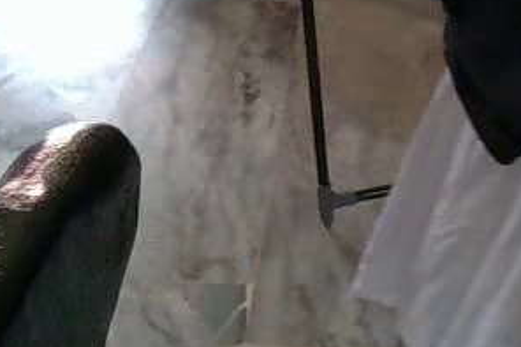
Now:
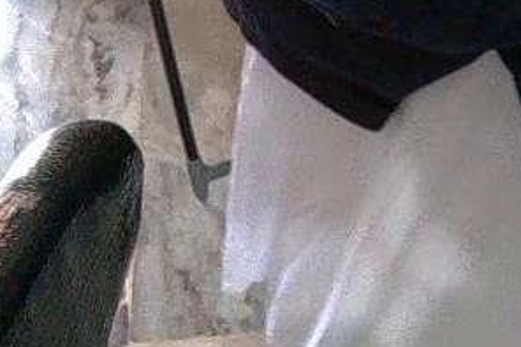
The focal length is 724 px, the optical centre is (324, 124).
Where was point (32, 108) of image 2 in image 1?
[184, 124]
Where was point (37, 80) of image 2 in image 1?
[191, 101]
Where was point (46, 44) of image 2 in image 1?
[203, 71]
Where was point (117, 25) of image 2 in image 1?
[266, 61]
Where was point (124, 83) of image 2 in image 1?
[267, 112]
